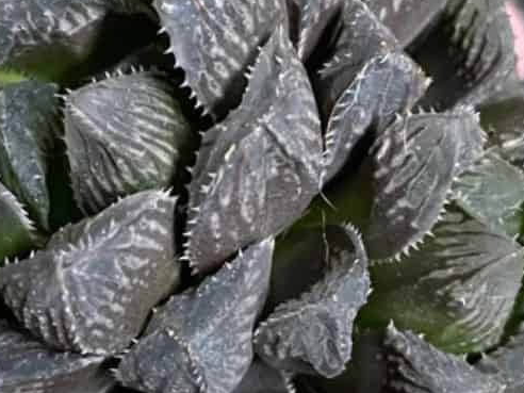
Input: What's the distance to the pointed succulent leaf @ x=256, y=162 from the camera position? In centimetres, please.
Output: 17
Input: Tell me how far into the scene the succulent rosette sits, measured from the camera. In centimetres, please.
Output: 18
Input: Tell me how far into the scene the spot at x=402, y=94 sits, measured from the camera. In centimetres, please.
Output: 18
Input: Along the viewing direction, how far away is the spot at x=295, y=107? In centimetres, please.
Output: 17
